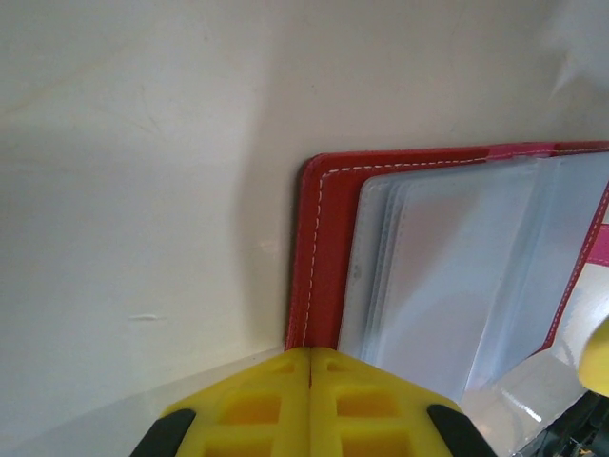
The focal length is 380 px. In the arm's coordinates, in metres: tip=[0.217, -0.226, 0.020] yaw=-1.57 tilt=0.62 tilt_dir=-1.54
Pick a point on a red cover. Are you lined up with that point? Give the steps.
Red cover: at (333, 176)
Where the gripper would land if lowered straight down: (301, 357)
Gap right in the picture ≈ 0.006 m
Gap up in the picture ≈ 0.048 m
Picture right, in the arm's axes = (cos(yaw), sin(yaw)) = (cos(-1.57), sin(-1.57)) = (0.001, -1.000)
Picture up, in the arm's axes = (-sin(yaw), cos(yaw)) = (1.000, 0.001)
Move = gap right × picture right + gap up × picture up = 0.006 × (0.001, -1.000) + 0.048 × (1.000, 0.001) = (0.048, -0.006) m
Goal = tip + move = (0.217, -0.226) + (0.048, -0.006) = (0.265, -0.232) m
Length of the move = √(0.048² + (-0.006)²) = 0.048 m
Lined up (within 0.02 m)? 0.048 ≥ 0.02, so no
